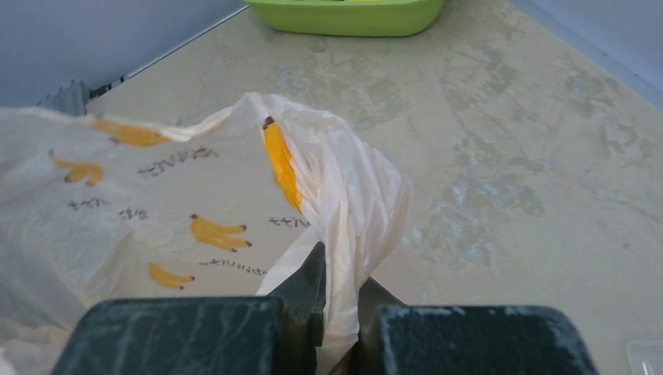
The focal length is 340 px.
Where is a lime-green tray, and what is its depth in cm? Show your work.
Location: (327, 17)
Edges: (262, 18), (435, 18)
Size in the image = 435 − 262 = 173 px
Actual size ≈ 27.7 cm
Distance from the camera = focal length × actual size / size in the image = 340 × 27.7 / 173 = 54.4 cm
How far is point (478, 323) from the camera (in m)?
0.03
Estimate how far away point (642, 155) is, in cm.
36.8
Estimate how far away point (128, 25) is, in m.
0.64
